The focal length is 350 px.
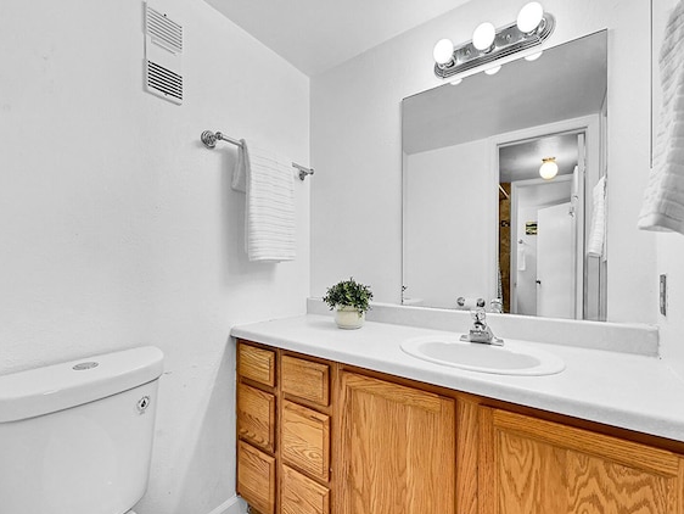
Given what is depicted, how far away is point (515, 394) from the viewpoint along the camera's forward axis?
809 mm

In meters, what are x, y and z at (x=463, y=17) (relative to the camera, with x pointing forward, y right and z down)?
(1.49, 0.50, -0.99)

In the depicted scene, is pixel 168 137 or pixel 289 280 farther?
pixel 289 280

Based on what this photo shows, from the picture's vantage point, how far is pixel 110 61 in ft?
3.68

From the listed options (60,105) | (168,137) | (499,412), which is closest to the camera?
(499,412)

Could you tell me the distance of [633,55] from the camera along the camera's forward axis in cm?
117

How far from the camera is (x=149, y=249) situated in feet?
3.99

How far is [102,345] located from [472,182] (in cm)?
150

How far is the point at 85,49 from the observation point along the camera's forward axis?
1.06 m

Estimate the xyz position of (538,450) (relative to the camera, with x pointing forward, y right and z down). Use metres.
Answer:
(0.80, 0.44, 0.44)

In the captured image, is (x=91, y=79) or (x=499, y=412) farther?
(x=91, y=79)

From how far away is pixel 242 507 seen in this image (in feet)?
4.94

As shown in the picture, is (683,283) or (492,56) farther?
(492,56)

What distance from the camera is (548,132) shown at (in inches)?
52.1

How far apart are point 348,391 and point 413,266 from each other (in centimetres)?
70

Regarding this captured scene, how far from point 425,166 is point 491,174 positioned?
289 mm

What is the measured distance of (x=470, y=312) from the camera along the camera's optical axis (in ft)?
4.60

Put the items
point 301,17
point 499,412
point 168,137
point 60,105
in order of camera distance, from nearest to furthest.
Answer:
point 499,412, point 60,105, point 168,137, point 301,17

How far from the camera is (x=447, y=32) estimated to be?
153 cm

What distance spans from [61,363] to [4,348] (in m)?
0.14

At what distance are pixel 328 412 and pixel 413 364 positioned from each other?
15.5 inches

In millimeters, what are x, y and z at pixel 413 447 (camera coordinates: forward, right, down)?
(982, 199, 537)

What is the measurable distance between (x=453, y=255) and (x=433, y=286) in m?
0.16
